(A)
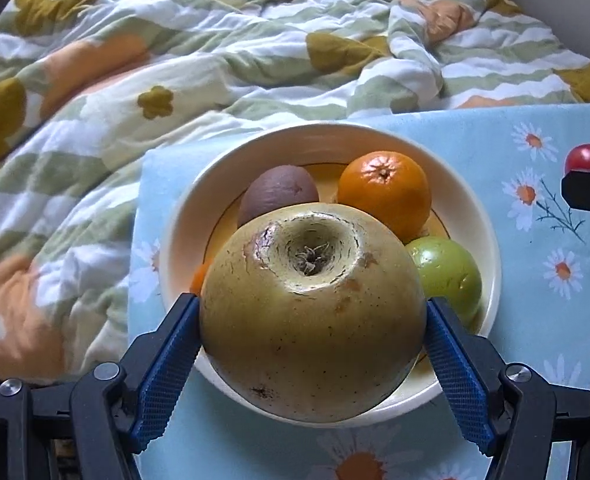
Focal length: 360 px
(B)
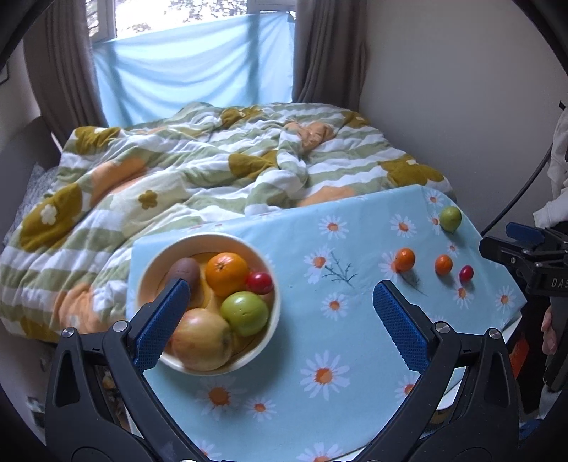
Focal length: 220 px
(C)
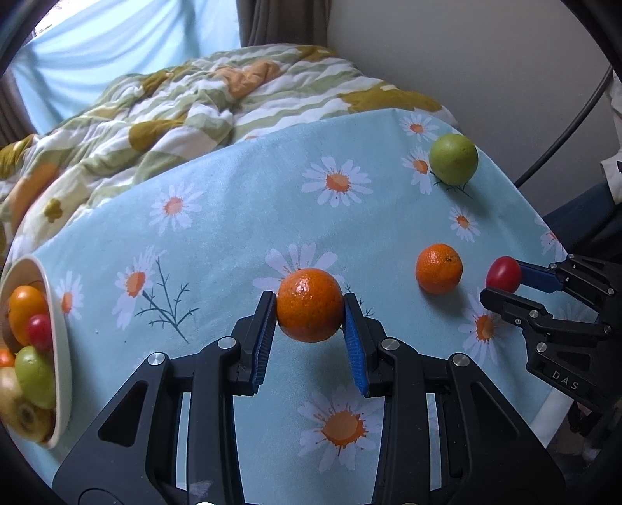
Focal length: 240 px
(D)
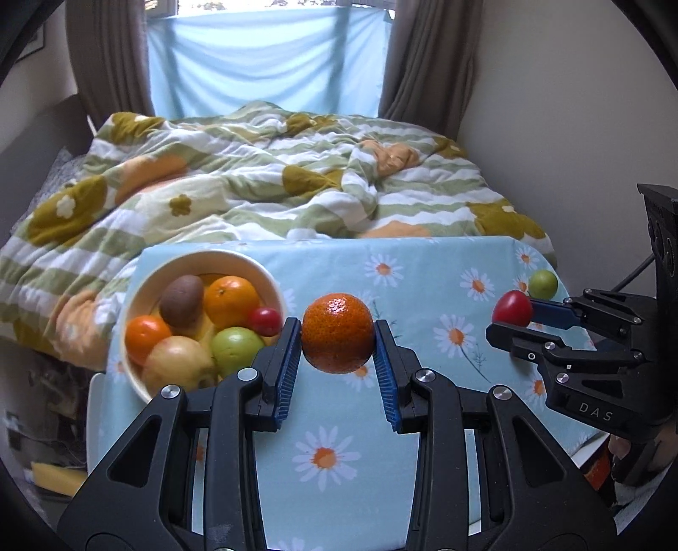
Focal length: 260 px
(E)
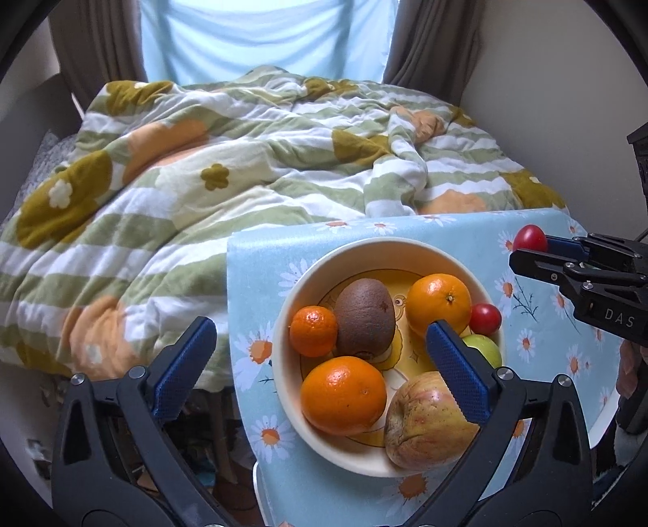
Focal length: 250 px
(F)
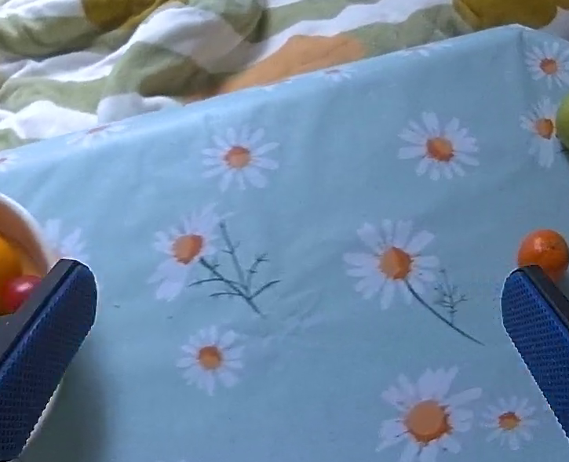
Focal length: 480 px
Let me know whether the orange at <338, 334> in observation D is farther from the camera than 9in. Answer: no
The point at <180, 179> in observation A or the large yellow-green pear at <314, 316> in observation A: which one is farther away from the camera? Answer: the point at <180, 179> in observation A
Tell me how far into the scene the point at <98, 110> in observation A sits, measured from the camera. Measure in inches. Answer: 21.2in
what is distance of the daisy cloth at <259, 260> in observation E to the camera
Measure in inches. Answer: 9.3in
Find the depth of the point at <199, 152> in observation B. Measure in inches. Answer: 30.2in
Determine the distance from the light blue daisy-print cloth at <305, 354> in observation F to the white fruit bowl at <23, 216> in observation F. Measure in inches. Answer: 7.6in
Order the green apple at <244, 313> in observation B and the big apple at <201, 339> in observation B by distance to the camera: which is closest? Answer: the big apple
